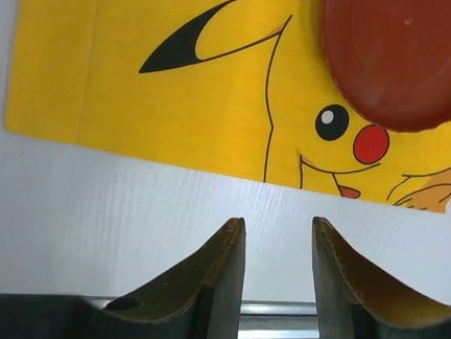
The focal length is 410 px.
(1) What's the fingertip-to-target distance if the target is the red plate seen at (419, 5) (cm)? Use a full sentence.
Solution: Right now, the red plate is 25.5 cm from the gripper tips.
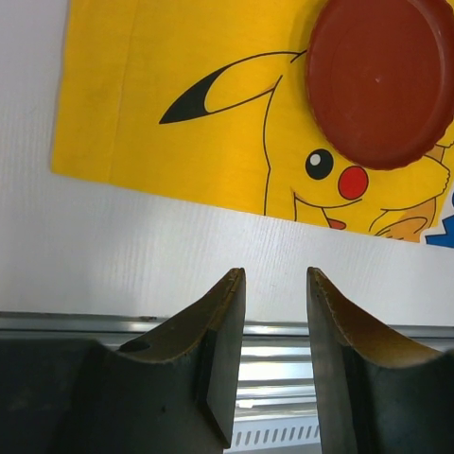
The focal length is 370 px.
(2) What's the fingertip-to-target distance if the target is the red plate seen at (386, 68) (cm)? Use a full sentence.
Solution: Right now, the red plate is 28.7 cm from the gripper tips.
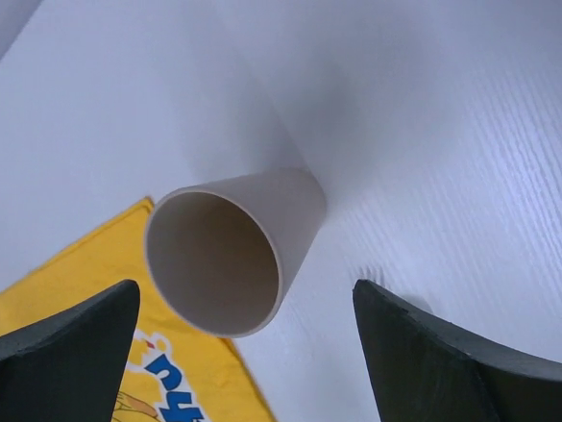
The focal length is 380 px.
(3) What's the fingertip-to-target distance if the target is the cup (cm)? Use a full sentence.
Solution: Right now, the cup is 12.3 cm from the gripper tips.
